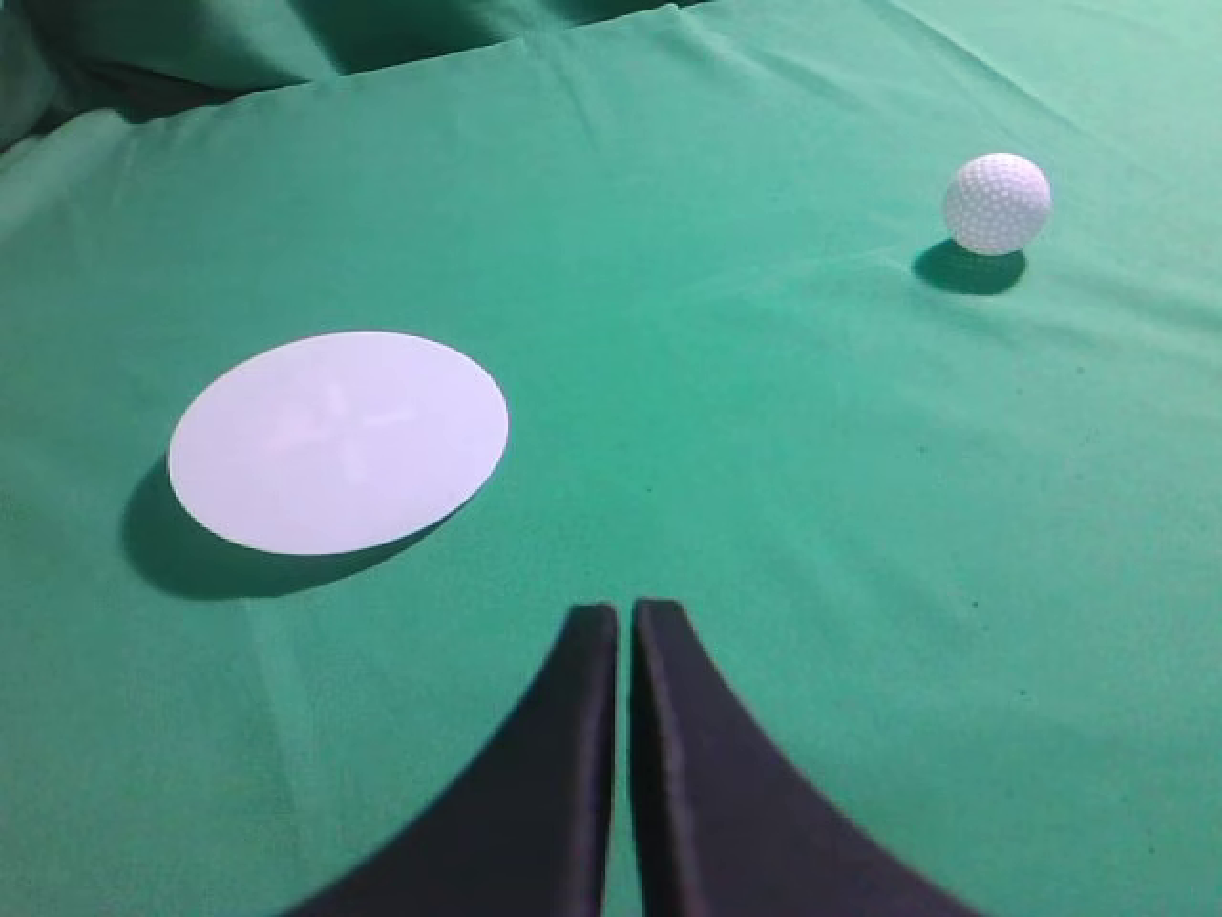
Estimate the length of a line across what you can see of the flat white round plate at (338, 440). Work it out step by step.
Actual size ≈ 12.0 cm
Edges: (168, 471), (509, 414)
Size in the image = √((509 − 168)² + (471 − 414)²) = 346 px
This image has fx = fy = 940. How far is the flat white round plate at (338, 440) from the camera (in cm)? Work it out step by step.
Distance = focal length × actual size ÷ size in the image = 940 × 12.0 ÷ 346 = 32.6 cm
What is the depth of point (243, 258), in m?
0.474
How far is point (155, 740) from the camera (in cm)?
26.5
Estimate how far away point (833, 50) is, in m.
0.585
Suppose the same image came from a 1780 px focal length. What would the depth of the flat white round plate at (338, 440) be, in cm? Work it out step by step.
Distance = focal length × actual size ÷ size in the image = 1780 × 12.0 ÷ 346 = 61.7 cm
